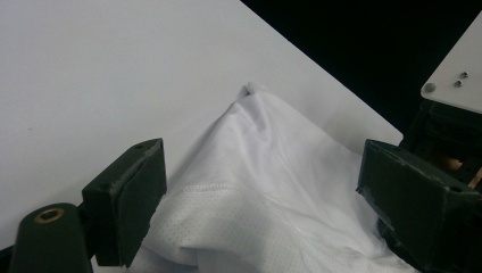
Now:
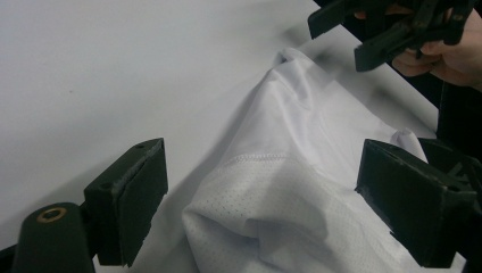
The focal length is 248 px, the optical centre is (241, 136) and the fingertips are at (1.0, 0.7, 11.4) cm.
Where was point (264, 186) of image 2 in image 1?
[201, 216]
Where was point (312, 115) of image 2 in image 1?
[269, 145]
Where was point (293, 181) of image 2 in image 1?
[231, 210]
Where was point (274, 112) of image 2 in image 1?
[227, 143]
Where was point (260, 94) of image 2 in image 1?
[218, 127]
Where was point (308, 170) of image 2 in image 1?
[252, 198]
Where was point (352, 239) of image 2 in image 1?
[288, 264]
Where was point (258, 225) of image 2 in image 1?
[197, 253]
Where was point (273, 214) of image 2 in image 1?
[204, 242]
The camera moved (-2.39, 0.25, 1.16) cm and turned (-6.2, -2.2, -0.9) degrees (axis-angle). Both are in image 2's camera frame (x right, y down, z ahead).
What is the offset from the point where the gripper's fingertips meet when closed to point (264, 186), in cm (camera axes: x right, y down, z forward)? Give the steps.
Match in image 1: (201, 216)
Lens distortion: small
With the camera's turn undone = (201, 216) rotated by (6.2, 2.2, 0.9) degrees = (211, 186)
Parallax in x = 211 - 264 = -53 px
Pixels from centre = 211 - 241 = -30 px
Depth = (focal length * move right - pixels from centre * move ahead) / parallax = (248 * (-2.39) - (-30) * 1.16) / (-53) = (-592.72 - (-34.8)) / (-53) = -557.92 / (-53) = 10.5 cm
Right of the camera = (x - centre x) * depth / focal length = (264 - 241) * 10.5 / 248 = 1.0 cm
Down from the camera = (y - centre y) * depth / focal length = (186 - 136) * 10.5 / 248 = 2.1 cm
From the fingertips = (right, down, depth) - fingertips = (1.0, 2.1, 10.5) - (1.0, 0.7, 11.4) = (0.0, 1.4, -0.9) cm
Would the fingertips close on that exact spot? maybe
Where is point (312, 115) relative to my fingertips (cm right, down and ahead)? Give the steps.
Match in image 1: (269, 145)
Lens distortion: small
With the camera's turn undone = (269, 145) rotated by (6.2, 2.2, 0.9) degrees = (279, 119)
Parallax in x = 279 - 312 = -33 px
Pixels from centre = 279 - 241 = 38 px
Depth = (focal length * move right - pixels from centre * move ahead) / parallax = (248 * (-2.39) - 38 * 1.16) / (-33) = (-592.72 - 44.08) / (-33) = -636.8 / (-33) = 19.3 cm
Right of the camera = (x - centre x) * depth / focal length = (312 - 241) * 19.3 / 248 = 5.5 cm
Down from the camera = (y - centre y) * depth / focal length = (115 - 136) * 19.3 / 248 = -1.6 cm
From the fingertips = (right, down, depth) - fingertips = (5.5, -1.6, 19.3) - (1.0, 0.7, 11.4) = (4.5, -2.3, 7.9) cm
Would the fingertips close on that exact spot? no
